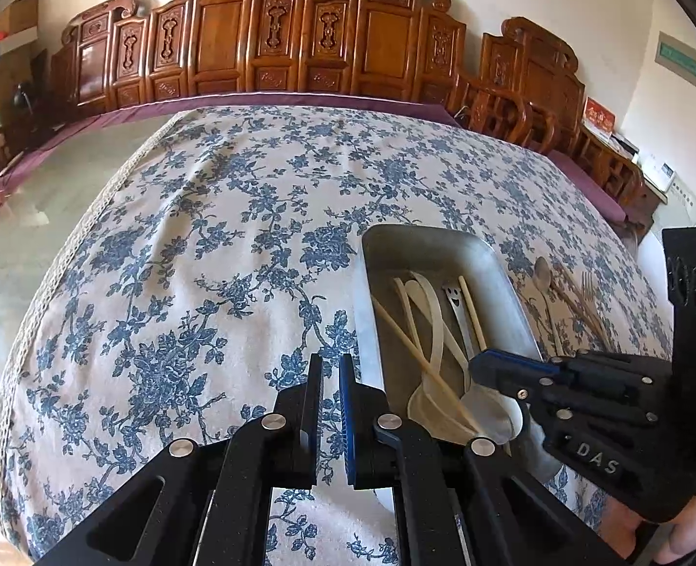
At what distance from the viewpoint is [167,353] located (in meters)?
0.193

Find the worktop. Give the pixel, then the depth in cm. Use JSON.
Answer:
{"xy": [186, 260], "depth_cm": 25.4}

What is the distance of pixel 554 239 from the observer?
0.383m

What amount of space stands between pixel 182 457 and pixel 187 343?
0.162 m

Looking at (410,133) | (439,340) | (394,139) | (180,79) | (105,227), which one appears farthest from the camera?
(180,79)

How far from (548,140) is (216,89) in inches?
50.45

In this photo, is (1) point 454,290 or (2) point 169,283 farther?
(1) point 454,290

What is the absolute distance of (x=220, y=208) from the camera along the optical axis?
30.9 centimetres

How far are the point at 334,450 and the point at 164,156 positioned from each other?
18.54 inches

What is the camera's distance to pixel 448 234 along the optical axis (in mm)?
250

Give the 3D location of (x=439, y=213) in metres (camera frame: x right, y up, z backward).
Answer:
(0.116, 0.088, -0.360)

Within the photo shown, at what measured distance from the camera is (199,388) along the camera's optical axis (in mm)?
182

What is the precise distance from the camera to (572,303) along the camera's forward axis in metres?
0.294

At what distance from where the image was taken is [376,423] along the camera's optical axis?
80mm

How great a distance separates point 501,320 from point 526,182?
17.02 inches

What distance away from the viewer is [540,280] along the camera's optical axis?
0.309 m

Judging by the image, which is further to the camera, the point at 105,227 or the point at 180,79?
the point at 180,79

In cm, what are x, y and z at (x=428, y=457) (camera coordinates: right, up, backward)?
(2.1, -4.4, -6.4)
